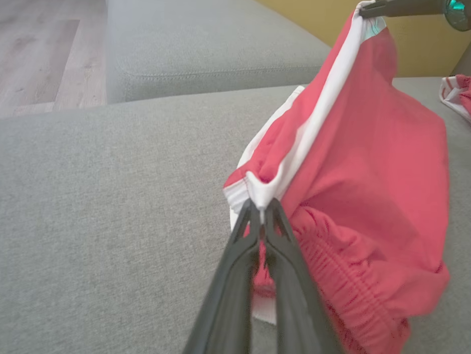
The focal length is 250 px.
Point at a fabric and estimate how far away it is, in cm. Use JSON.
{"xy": [197, 43], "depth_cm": 50.8}
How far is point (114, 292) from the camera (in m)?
0.144
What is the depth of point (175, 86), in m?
0.461
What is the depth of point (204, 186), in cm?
20.6
